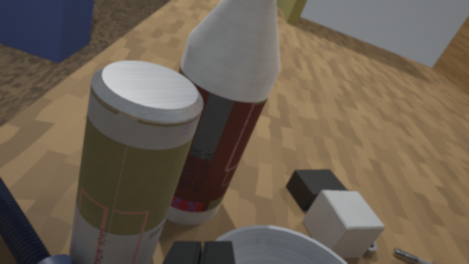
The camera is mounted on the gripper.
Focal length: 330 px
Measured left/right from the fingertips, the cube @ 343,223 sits 9.8 cm to the right.
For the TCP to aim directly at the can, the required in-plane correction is 3.7 cm to the left and 1.9 cm up.
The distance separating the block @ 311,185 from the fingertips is 24.4 cm.
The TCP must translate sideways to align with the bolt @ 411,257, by 18.0 cm to the right.
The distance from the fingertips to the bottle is 12.2 cm.
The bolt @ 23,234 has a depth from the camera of 19.4 cm.
